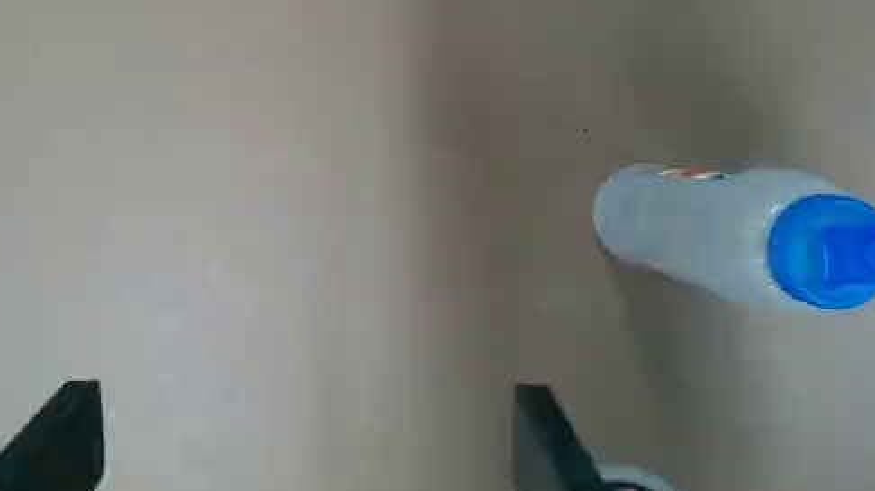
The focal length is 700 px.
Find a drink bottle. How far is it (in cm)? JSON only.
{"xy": [753, 240], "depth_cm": 40.9}
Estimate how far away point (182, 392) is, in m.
0.606
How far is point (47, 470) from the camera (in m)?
0.115
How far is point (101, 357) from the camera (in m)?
0.604
